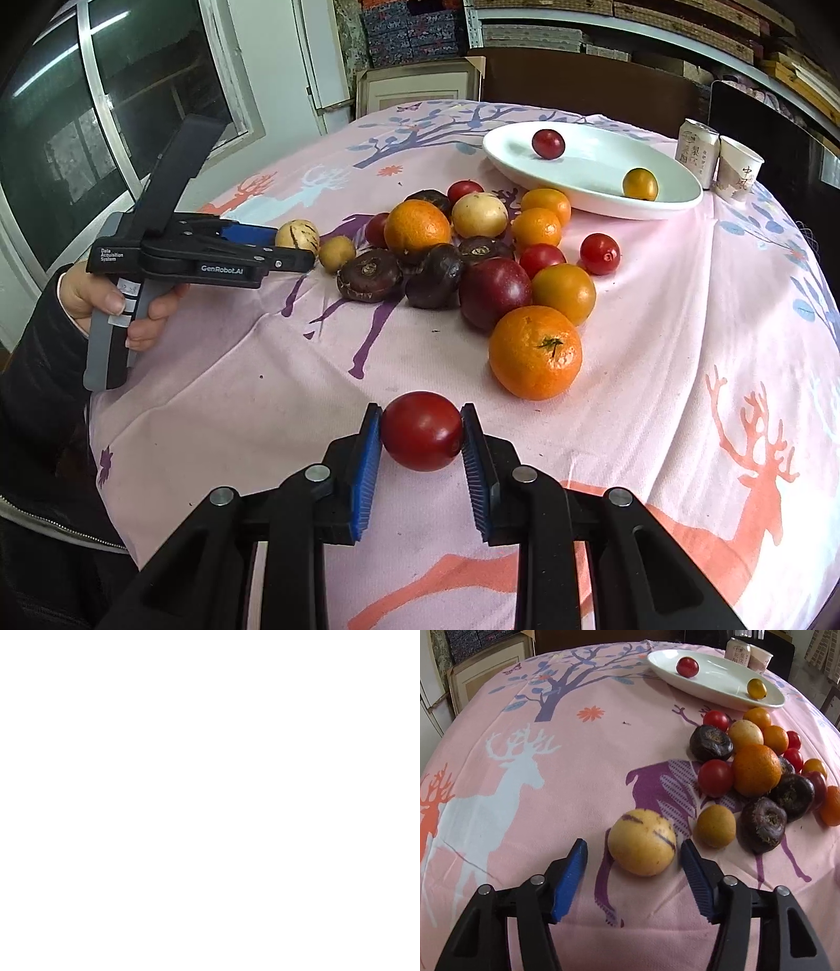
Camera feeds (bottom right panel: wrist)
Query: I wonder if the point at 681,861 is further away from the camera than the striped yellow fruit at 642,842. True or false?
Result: true
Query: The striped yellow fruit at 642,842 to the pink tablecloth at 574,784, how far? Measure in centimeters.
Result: approximately 8.4 centimeters
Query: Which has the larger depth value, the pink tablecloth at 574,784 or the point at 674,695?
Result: the point at 674,695
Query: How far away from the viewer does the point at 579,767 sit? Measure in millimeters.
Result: approximately 161 millimeters
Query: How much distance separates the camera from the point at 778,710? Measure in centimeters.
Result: approximately 24.6 centimeters
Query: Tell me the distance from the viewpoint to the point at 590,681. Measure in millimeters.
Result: approximately 261 millimeters
